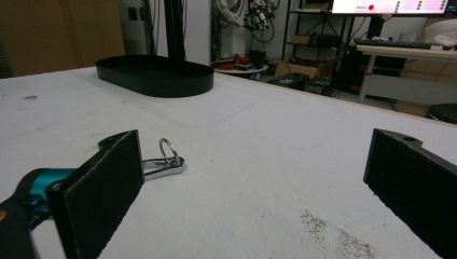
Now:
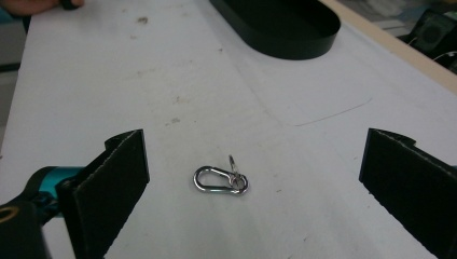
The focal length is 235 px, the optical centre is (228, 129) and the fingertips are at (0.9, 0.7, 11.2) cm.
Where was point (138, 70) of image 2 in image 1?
[37, 127]
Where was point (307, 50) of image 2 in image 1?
[196, 86]
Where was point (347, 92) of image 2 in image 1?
[236, 103]
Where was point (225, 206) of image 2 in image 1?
[170, 183]
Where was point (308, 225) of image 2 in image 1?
[244, 170]
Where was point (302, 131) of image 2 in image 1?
[213, 127]
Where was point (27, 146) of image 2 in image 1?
out of view
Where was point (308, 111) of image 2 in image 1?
[213, 117]
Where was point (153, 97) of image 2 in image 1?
[64, 139]
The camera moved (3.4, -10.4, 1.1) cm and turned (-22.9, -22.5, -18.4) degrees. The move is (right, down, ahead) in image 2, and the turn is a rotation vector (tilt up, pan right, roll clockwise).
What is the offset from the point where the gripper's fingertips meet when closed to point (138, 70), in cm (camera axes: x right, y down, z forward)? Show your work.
In image 1: (37, 127)
Lens distortion: small
With the camera's turn undone = (37, 127) rotated by (22.9, 22.5, 18.4) degrees = (167, -5)
Shift in y = -5 - 70 = -75 px
Pixels from centre = -5 - 129 = -134 px
Depth = (focal length × move down - pixels from centre × move ahead) / shift = (235 × (-10.4) - (-134) × 1.1) / (-75) = (-2444 - (-147.4)) / (-75) = -2296.6 / (-75) = 30.6 cm
Right of the camera = (x - centre x) × depth / focal length = (138 - 228) × 30.6 / 235 = -11.7 cm
Down from the camera = (y - centre y) × depth / focal length = (70 - 129) × 30.6 / 235 = -7.7 cm
From the fingertips = (right, down, depth) - fingertips = (-11.7, -7.7, 30.6) - (0.9, 0.7, 11.2) = (-12.6, -8.4, 19.4) cm
If I closed now, would that point be between the fingertips? no
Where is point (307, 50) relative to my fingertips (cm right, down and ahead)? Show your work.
In image 1: (196, 86)
Lens distortion: small
With the camera's turn undone = (196, 86) rotated by (22.9, 22.5, 18.4) degrees = (329, -22)
Shift in y = -22 - 50 = -72 px
Pixels from centre = -22 - 129 = -151 px
Depth = (focal length × move down - pixels from centre × move ahead) / shift = (235 × (-10.4) - (-151) × 1.1) / (-72) = (-2444 - (-166.1)) / (-72) = -2277.9 / (-72) = 31.6 cm
Right of the camera = (x - centre x) × depth / focal length = (307 - 228) × 31.6 / 235 = 10.6 cm
Down from the camera = (y - centre y) × depth / focal length = (50 - 129) × 31.6 / 235 = -10.6 cm
From the fingertips = (right, down, depth) - fingertips = (10.6, -10.6, 31.6) - (0.9, 0.7, 11.2) = (9.7, -11.3, 20.4) cm
If I closed now, would that point be between the fingertips? no
